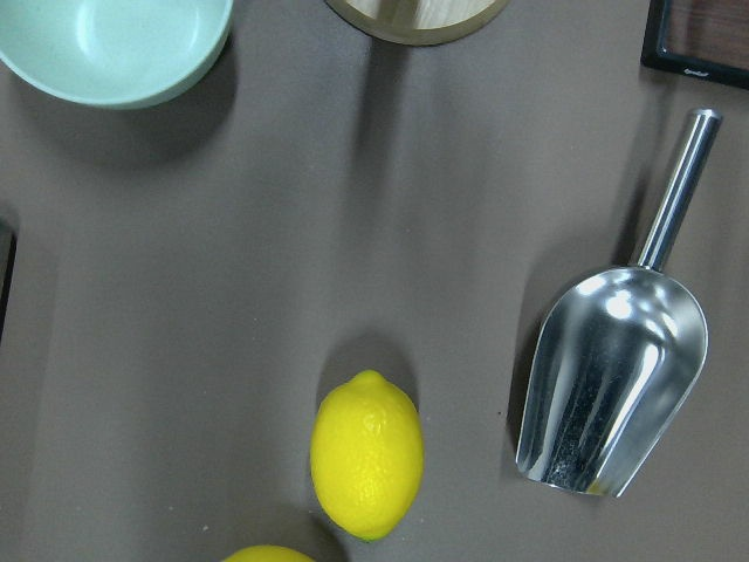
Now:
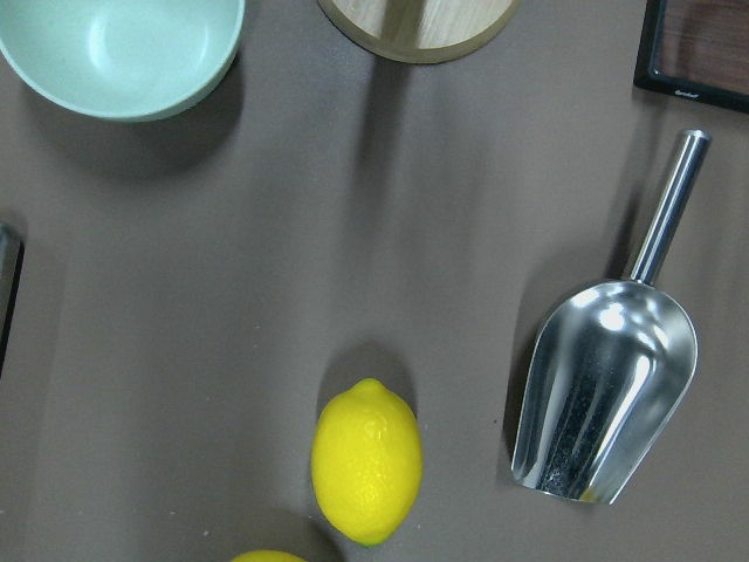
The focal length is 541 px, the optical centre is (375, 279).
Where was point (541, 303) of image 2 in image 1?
[545, 292]
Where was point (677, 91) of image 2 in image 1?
[685, 70]
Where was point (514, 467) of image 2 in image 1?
[518, 460]
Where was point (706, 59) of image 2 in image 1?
[716, 36]
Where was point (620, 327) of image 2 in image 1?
[628, 315]
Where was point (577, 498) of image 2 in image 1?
[584, 490]
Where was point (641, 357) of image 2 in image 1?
[650, 346]
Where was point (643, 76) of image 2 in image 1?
[650, 55]
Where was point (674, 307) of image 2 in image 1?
[684, 293]
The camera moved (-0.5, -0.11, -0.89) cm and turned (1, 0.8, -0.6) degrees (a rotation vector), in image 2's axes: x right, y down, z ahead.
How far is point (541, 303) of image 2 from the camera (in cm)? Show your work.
Match in image 1: (545, 292)
Lens distortion: small
Corrected for the turn = (545, 292) rotated by (-1, -0.8, 0.6) degrees = (537, 303)
Shift in x = 537 - 541 = -4 px, too small to triangulate
Estimated depth ≈ 36.1 cm
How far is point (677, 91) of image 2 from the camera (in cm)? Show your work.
Match in image 1: (685, 70)
Lens distortion: small
Corrected for the turn = (685, 70) rotated by (-1, -0.8, 0.6) degrees = (675, 86)
Shift in y = 86 - 91 = -5 px, too small to triangulate
Estimated depth ≈ 36.7 cm
